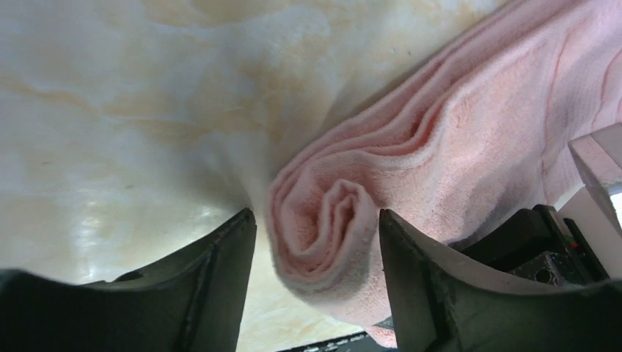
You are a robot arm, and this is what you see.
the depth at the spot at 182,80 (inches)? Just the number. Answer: 4.0
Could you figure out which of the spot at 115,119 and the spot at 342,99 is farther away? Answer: spot at 342,99
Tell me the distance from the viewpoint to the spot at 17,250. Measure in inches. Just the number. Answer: 4.5
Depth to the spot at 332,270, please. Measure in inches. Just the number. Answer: 5.0
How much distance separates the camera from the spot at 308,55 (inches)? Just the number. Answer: 4.6
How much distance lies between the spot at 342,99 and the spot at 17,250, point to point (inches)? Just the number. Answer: 5.3
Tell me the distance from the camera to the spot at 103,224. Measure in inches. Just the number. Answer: 4.8
